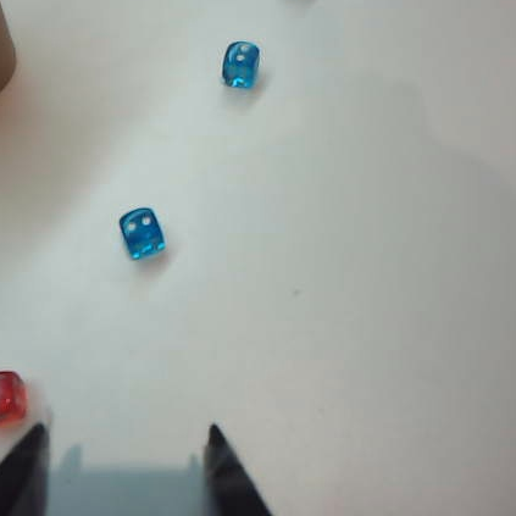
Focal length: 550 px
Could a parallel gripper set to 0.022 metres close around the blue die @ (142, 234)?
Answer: Yep
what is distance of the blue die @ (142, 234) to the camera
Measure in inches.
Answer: Somewhere near 6.5 inches.
